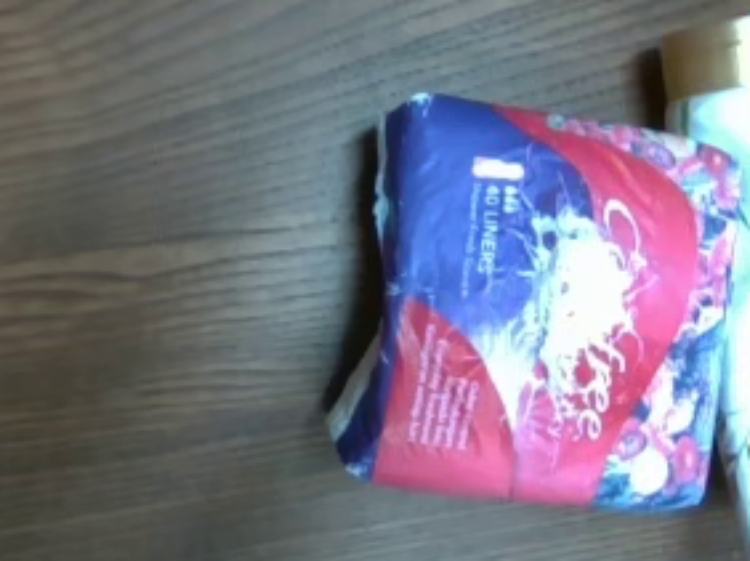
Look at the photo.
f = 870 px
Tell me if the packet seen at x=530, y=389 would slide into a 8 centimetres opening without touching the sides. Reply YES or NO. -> NO.
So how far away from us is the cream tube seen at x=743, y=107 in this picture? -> 31.0 centimetres.
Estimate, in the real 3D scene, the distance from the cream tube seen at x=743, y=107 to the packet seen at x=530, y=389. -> 13.1 centimetres.
